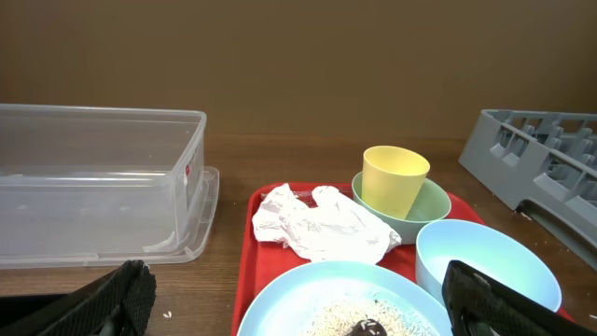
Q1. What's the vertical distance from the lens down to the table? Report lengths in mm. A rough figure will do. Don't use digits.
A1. two hundred fifty-three millimetres

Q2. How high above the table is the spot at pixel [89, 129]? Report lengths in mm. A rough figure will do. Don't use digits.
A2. seventy-two millimetres

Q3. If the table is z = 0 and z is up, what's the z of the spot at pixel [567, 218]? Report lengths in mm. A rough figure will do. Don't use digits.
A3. forty-one millimetres

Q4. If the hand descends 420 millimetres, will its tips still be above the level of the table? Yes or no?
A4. no

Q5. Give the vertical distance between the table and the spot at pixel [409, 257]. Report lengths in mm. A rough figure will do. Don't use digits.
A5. zero millimetres

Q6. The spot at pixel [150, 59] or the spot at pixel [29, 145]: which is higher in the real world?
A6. the spot at pixel [150, 59]

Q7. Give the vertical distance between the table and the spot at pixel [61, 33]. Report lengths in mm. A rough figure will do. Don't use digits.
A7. one hundred seventy millimetres

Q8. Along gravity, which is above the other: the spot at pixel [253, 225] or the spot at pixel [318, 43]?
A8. the spot at pixel [318, 43]

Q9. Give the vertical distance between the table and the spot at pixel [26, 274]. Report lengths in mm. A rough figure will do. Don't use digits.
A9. zero millimetres

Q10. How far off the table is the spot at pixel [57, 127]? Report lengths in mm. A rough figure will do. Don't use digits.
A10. seventy-four millimetres

